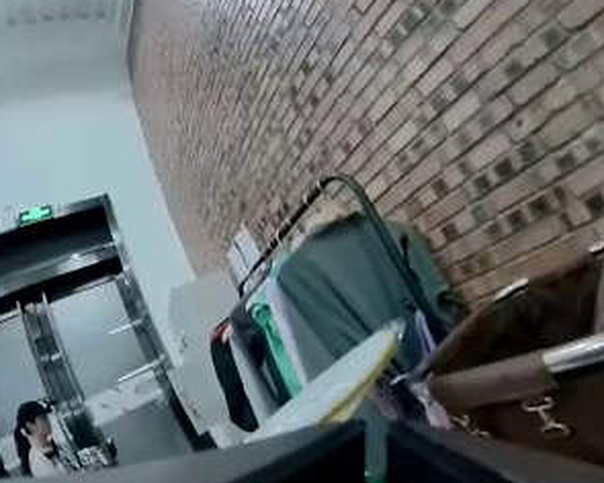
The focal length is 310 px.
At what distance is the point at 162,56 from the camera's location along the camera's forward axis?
2.494 m

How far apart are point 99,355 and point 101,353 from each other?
0.026 meters

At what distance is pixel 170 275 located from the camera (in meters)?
3.026

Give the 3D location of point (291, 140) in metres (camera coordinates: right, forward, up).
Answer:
(-0.050, 1.264, 0.412)

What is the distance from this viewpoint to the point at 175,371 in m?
1.822

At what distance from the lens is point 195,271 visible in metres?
3.022

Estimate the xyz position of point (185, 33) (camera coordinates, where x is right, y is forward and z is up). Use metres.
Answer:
(-0.869, 2.002, 1.431)

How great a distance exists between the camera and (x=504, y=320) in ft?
1.820

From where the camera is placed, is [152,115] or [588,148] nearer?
[588,148]

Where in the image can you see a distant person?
[37, 434]

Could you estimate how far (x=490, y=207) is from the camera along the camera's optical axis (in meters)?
0.669

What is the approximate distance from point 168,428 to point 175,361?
0.596 m

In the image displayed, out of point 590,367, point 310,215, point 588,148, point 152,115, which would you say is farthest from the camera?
point 152,115

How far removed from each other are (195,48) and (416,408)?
228.6 cm

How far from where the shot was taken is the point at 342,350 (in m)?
0.649

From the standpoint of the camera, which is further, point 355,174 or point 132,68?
point 132,68

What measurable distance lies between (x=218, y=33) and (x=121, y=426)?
299.1 cm

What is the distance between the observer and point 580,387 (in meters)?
0.183
